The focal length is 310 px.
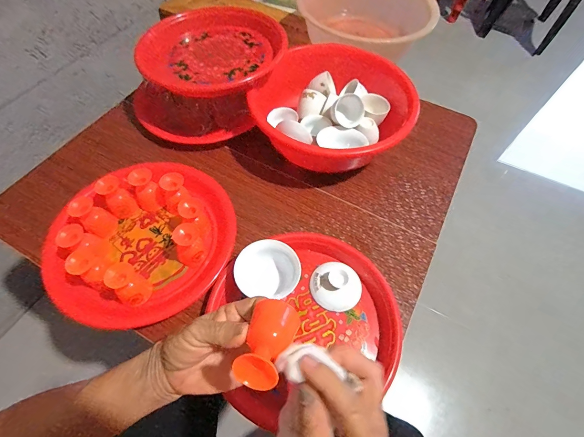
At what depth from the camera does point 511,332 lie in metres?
0.854

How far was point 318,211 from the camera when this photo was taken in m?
0.518

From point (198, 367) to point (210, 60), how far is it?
51.3 cm

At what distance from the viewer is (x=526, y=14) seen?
5.691 ft

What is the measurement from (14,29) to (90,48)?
0.551ft

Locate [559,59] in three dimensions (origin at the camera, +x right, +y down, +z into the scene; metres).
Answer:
(1.651, -0.984, 1.931)

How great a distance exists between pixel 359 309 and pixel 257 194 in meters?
0.249

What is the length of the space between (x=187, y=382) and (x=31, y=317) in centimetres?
97.1

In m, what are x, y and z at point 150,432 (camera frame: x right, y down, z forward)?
(-0.214, 0.324, 0.473)

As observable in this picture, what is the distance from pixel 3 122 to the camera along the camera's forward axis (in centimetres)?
70.2

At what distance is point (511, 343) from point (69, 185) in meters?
1.102

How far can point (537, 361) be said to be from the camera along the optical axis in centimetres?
77.0

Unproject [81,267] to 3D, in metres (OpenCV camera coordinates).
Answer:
(-0.266, 0.061, 0.396)

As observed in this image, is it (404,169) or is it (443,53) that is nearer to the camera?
(404,169)

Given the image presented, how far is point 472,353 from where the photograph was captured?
891mm

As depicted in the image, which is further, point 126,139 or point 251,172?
point 126,139

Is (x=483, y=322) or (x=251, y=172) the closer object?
(x=251, y=172)

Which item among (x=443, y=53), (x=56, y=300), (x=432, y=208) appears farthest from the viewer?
(x=443, y=53)

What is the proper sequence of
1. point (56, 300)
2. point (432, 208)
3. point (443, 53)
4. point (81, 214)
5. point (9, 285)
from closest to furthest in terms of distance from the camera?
point (56, 300), point (81, 214), point (432, 208), point (9, 285), point (443, 53)

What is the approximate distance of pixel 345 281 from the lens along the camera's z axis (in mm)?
420

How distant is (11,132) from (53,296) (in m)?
0.570

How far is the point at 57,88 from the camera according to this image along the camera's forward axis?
2.545ft

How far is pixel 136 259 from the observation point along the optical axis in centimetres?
45.7
